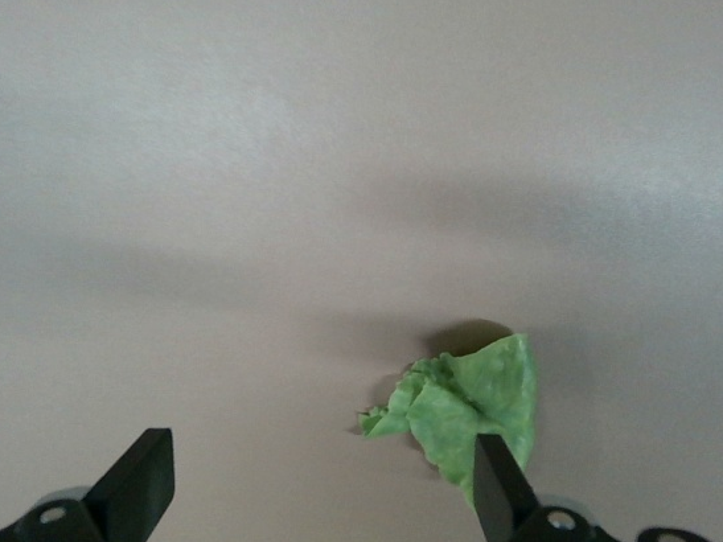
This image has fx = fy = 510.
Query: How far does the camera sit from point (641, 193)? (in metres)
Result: 0.299 metres
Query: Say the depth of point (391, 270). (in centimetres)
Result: 31.3 centimetres
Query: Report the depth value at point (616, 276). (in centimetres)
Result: 31.0 centimetres
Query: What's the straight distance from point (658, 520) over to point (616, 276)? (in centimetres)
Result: 17.3 centimetres
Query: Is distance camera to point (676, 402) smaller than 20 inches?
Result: Yes
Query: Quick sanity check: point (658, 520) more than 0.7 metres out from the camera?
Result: No
